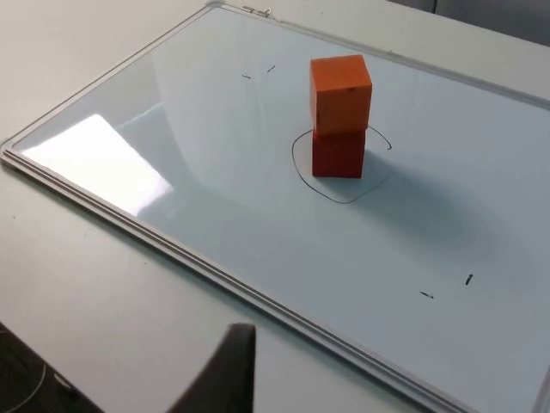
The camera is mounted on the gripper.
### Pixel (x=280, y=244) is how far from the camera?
~0.473 m

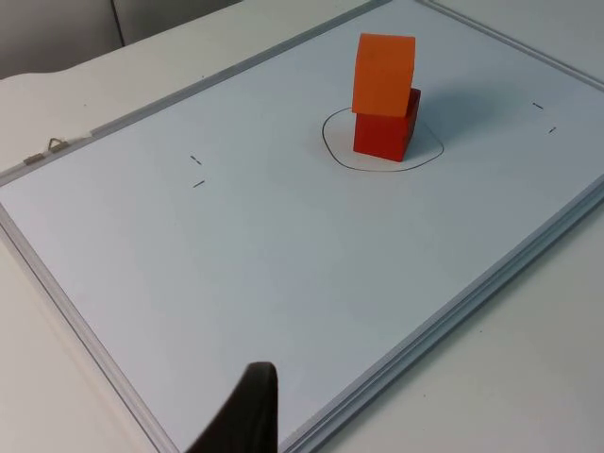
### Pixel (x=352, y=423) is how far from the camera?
~0.399 m

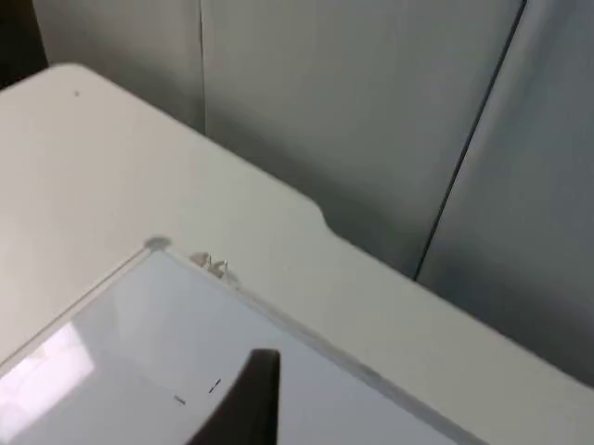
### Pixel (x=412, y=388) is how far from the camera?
~0.580 m

